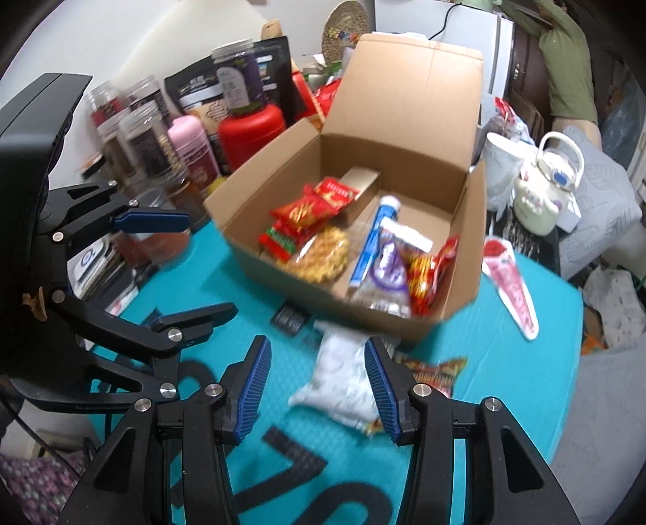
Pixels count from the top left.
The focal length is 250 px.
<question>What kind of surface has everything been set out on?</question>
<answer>Things are set out on a bright turquoise surface with dark markings, in a cluttered room.</answer>
<question>How far off is the white packet at column 343, row 380 from whoever took this picture?</question>
<answer>About 20.0 cm</answer>
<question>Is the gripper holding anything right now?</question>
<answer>No, its jaws are open and empty.</answer>
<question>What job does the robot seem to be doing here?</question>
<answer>Packing or unpacking snacks and small items</answer>
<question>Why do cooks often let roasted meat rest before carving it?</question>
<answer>Resting helps the meat keep more of its juices when it is cut.</answer>
<question>From this vantage point, how far off is the half-filled box at column 283, row 170?</question>
<answer>About 30.6 cm</answer>
<question>how far apart the white packet at column 343, row 380 and pixel column 415, row 370</question>
<answer>About 6.6 cm</answer>
